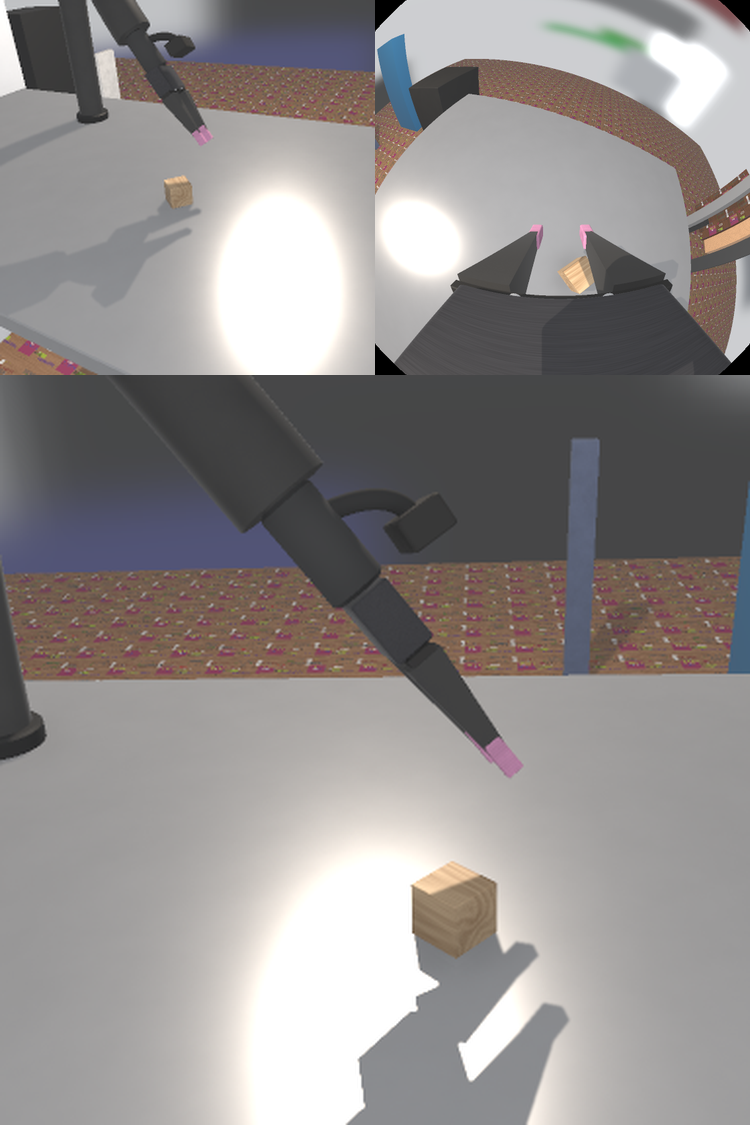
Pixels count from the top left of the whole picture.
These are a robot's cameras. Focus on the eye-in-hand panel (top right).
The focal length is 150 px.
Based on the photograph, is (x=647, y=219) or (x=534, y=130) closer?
(x=647, y=219)

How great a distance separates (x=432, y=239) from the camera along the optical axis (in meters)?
0.179

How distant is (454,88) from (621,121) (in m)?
2.583

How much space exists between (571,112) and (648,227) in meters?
2.213

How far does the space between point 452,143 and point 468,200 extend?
16.5cm

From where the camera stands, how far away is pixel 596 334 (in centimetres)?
2.6

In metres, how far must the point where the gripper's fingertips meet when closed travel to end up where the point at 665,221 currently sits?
0.323

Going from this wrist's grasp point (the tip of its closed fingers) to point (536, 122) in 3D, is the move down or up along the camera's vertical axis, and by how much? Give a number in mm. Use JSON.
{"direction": "up", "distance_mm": 220}

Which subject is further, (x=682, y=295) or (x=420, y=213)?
(x=682, y=295)

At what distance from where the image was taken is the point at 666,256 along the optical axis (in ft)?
0.888

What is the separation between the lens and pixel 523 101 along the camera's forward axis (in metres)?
2.037

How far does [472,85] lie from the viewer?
892mm

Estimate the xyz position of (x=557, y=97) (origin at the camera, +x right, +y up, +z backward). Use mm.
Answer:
(-87, 1545, -2314)

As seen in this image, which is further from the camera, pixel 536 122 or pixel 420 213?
pixel 536 122

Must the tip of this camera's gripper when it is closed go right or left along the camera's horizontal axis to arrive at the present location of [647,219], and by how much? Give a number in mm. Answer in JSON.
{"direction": "right", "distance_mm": 200}

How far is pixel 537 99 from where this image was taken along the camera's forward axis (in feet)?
6.988

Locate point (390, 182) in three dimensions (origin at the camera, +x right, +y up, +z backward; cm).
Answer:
(-39.8, 1.0, -18.7)

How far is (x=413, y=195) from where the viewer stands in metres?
0.200

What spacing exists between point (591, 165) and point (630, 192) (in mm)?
114

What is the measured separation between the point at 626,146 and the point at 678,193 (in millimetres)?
235

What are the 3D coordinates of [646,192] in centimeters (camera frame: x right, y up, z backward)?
(21.9, -1.3, -35.5)

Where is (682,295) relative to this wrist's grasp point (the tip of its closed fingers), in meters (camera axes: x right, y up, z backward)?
(0.299, -0.223, -0.074)

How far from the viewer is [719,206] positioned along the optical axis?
85.1 centimetres

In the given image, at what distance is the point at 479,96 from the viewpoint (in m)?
0.405

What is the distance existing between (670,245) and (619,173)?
0.228 meters
